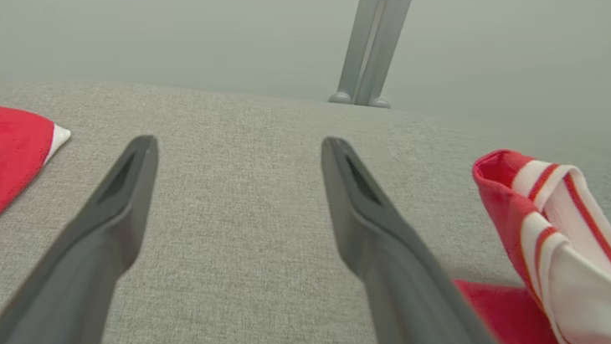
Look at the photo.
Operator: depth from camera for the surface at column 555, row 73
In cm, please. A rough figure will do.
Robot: Maybe 75cm.
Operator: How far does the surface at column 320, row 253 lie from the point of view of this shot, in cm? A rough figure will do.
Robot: It's roughly 26cm from the lens.
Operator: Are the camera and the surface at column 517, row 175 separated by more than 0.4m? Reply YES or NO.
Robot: NO
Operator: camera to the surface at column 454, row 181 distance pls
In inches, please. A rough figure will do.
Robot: Looks like 14in.
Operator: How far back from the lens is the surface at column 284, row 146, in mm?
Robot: About 340mm from the camera.
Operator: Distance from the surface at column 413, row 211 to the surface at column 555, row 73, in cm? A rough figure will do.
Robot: My estimate is 60cm.
